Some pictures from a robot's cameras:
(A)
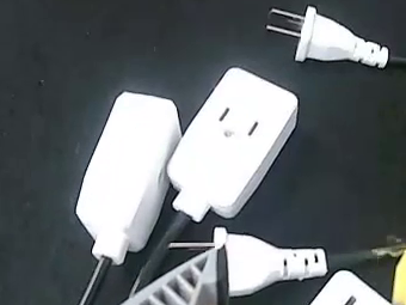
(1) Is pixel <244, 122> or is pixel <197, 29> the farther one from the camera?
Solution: Pixel <197, 29> is deeper.
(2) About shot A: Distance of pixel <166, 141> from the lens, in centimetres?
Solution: Around 19 centimetres.
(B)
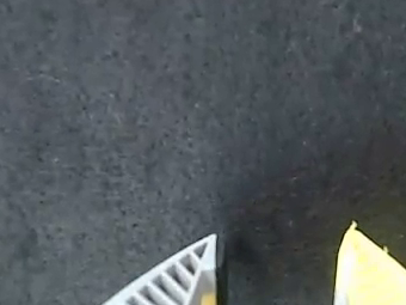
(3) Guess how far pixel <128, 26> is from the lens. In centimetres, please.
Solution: About 12 centimetres from the camera.
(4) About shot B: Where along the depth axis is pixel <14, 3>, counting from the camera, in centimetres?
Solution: Maybe 13 centimetres.
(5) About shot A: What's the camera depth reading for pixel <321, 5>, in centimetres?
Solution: It's 25 centimetres away.
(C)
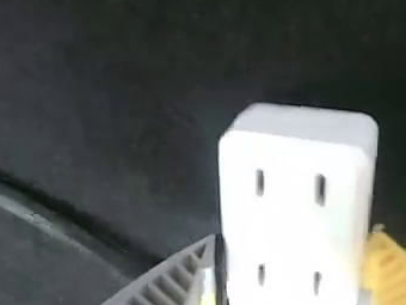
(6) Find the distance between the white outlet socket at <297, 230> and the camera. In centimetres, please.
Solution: It's 11 centimetres away.
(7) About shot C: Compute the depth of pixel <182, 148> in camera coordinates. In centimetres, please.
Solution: Estimated at 13 centimetres.
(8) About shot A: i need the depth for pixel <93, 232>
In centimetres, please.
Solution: 18 centimetres from the camera.
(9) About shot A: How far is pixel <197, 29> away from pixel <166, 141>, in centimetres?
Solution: roughly 8 centimetres
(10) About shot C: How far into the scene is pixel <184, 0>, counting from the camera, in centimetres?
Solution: 12 centimetres or so.
